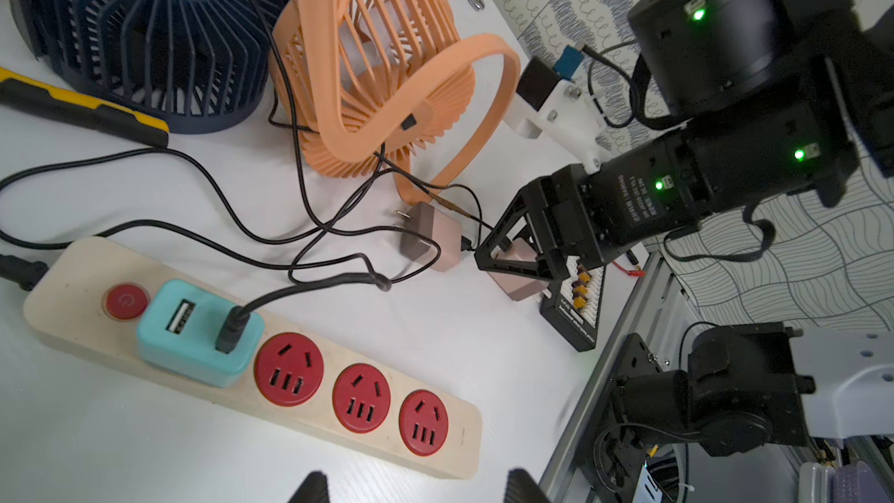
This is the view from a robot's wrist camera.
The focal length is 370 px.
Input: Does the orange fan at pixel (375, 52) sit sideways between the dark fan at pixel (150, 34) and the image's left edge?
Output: No.
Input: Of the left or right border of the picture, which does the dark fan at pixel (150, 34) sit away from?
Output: Right.
